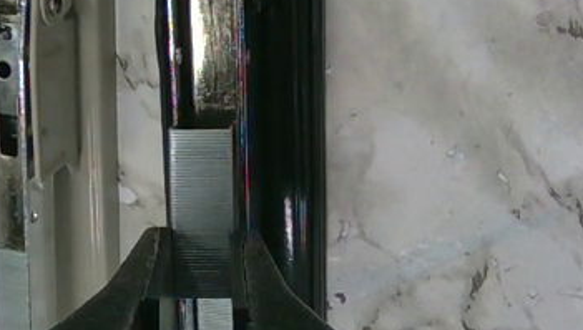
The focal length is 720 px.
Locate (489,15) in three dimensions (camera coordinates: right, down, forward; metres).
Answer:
(0.043, -0.033, 0.160)

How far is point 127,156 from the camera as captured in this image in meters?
0.19

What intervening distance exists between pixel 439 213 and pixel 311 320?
9.2cm

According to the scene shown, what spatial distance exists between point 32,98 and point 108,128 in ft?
0.10

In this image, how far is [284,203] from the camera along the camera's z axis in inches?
6.26

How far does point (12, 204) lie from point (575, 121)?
0.13 m

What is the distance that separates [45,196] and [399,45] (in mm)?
91

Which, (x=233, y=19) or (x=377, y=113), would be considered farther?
(x=377, y=113)

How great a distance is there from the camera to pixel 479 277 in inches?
7.20

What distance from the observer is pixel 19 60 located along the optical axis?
0.16 m

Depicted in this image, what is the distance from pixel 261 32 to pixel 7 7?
0.06 metres

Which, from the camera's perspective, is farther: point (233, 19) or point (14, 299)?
point (14, 299)

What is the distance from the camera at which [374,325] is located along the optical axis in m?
0.19

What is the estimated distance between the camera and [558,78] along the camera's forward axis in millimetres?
163

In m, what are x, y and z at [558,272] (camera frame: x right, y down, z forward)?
(0.064, 0.026, 0.179)

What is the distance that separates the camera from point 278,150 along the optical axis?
0.16m

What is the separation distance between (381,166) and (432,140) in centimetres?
1.4

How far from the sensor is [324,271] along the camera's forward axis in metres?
0.18

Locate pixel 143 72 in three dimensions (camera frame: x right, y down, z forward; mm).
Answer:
(-38, -24, 180)

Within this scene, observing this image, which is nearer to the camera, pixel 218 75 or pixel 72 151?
pixel 218 75

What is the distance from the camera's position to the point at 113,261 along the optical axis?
0.652 ft
